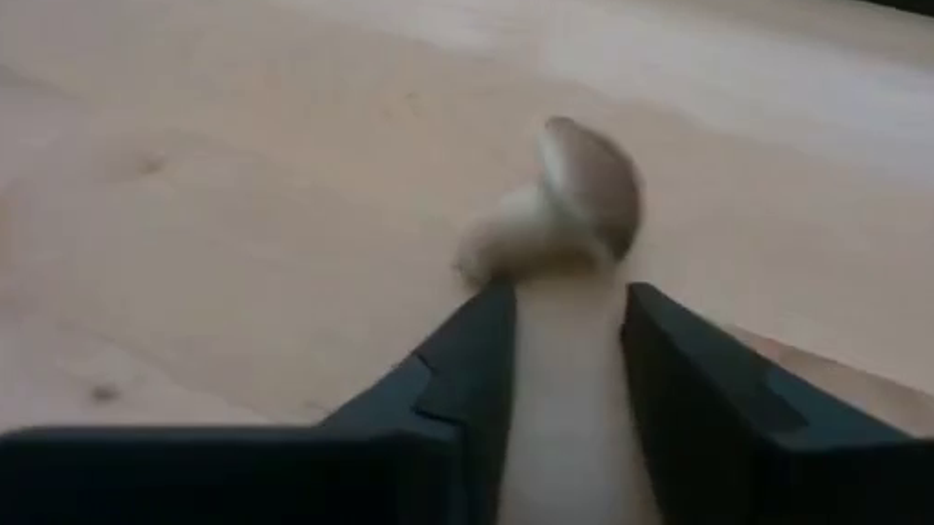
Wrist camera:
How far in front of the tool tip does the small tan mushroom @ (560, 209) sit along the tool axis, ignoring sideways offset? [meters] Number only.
0.008
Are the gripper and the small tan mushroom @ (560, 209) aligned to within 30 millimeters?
Yes
